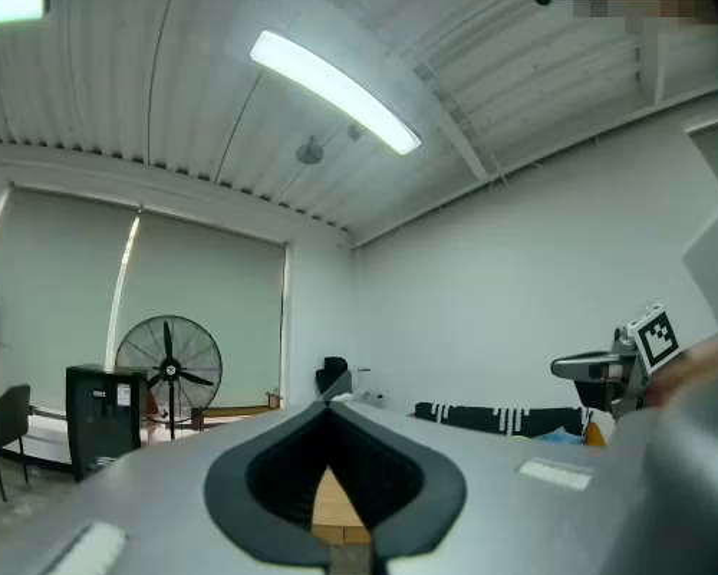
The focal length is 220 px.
the spot at pixel column 158, row 322 further than 190 cm from cam
Answer yes or no.
=> no
Checking: how far is the spot at pixel column 491, row 381 from my camera right now? A rough figure will do. Tell me briefly.
=> Close to 169 cm.
distance camera the spot at pixel column 447, row 194
A rough figure will do. Tell me briefly.
=> Depth: 213 cm.
The spot at pixel column 335, row 144 — depth? A rough figure will do. Tell me briefly.
=> About 167 cm from the camera.
